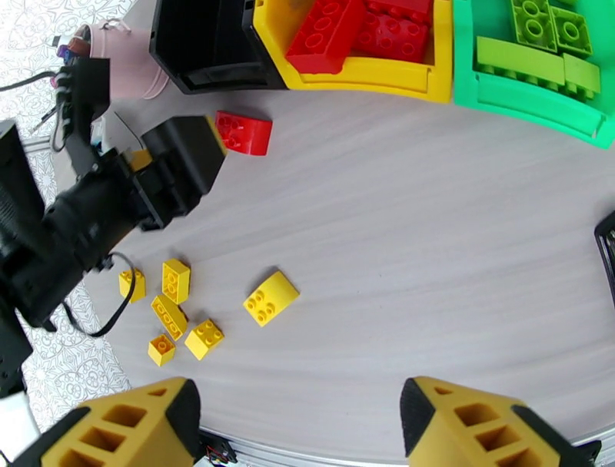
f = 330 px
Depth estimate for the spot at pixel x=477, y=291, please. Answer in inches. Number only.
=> 8.9
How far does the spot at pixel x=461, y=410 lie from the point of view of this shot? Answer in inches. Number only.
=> 2.7
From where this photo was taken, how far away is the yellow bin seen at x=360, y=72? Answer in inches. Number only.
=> 7.3
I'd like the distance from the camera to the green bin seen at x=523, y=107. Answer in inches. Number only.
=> 5.8
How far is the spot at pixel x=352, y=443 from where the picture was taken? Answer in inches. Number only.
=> 13.2
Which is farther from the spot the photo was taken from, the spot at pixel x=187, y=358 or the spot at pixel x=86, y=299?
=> spot at pixel x=86, y=299
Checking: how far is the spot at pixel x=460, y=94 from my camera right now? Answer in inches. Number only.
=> 6.4
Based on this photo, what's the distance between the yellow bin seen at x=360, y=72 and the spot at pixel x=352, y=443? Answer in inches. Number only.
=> 15.4
